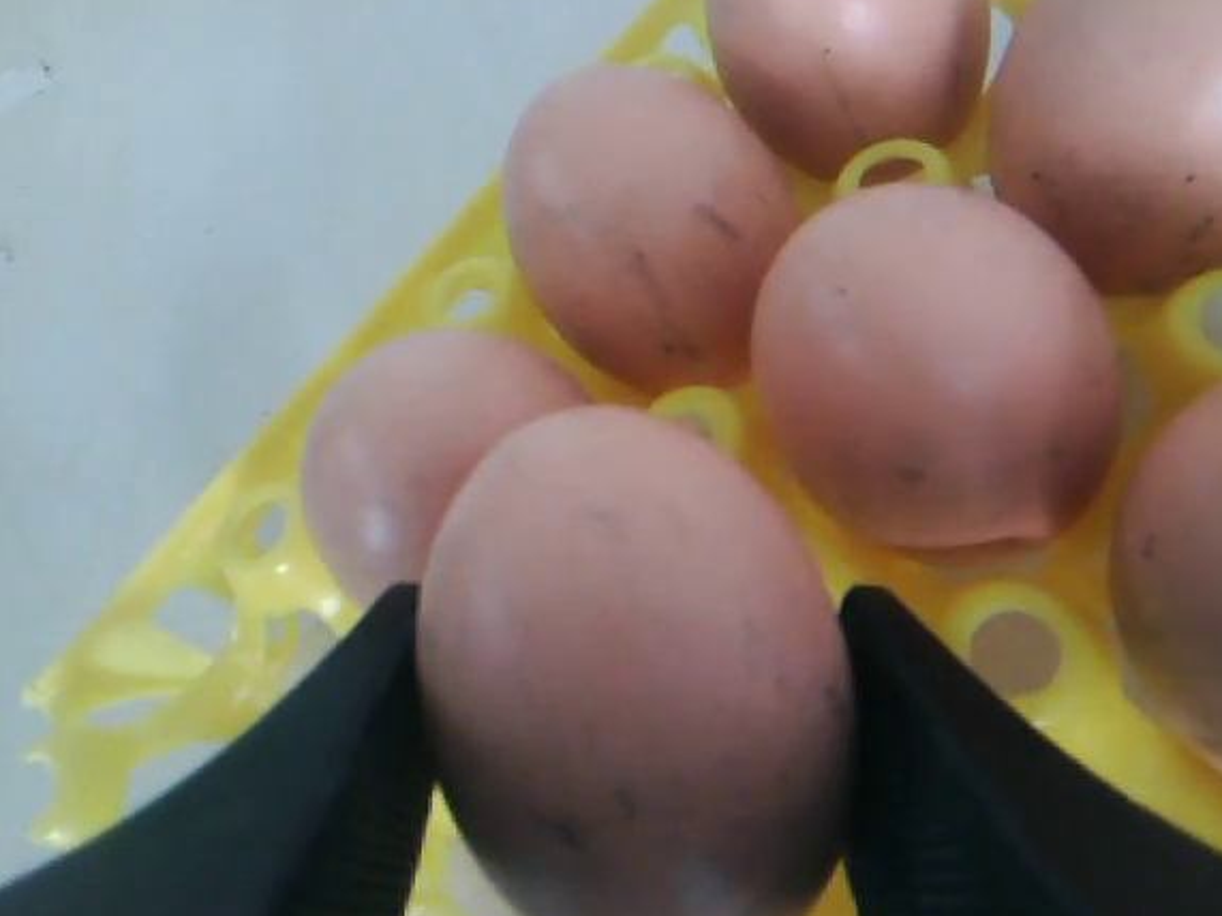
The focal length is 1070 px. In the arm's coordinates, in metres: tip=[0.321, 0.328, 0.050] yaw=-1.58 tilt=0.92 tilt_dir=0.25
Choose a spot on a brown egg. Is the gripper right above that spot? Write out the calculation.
Brown egg: at (632, 662)
Spot straight below the gripper: (645, 686)
Offset right in the image ≈ 0.009 m
Offset up in the image ≈ -0.007 m, after correcting for the viewing angle (in raw pixels, the point is above the landing spot)
Image right, in the arm's axes = (cos(yaw), sin(yaw)) = (cos(-1.58), sin(-1.58)) = (-0.009, -1.000)
Image up, in the arm's axes = (-sin(yaw), cos(yaw)) = (1.000, -0.009)
Move = offset right × image right + offset up × image up = 0.009 × (-0.009, -1.000) + (-0.007) × (1.000, -0.009) = (-0.007, -0.009) m
New position = tip + move = (0.321, 0.328) + (-0.007, -0.009) = (0.314, 0.319) m
Distance to move = √((-0.007)² + (-0.009)²) = 0.011 m
Lined up (within 0.02 m)? 0.011 < 0.02, so yes
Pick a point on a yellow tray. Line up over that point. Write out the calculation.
Yellow tray: at (202, 651)
Spot straight below the gripper: (645, 686)
Offset right in the image ≈ -0.092 m
Offset up in the image ≈ 0.023 m
Image right, in the arm's axes = (cos(yaw), sin(yaw)) = (cos(-1.58), sin(-1.58)) = (-0.009, -1.000)
Image up, in the arm's axes = (-sin(yaw), cos(yaw)) = (1.000, -0.009)
Move = offset right × image right + offset up × image up = -0.092 × (-0.009, -1.000) + 0.023 × (1.000, -0.009) = (0.024, 0.092) m
New position = tip + move = (0.321, 0.328) + (0.024, 0.092) = (0.345, 0.420) m
Distance to move = √(0.024² + 0.092²) = 0.095 m
Lined up before moving (within 0.02 m)? 0.095 ≥ 0.02, so no
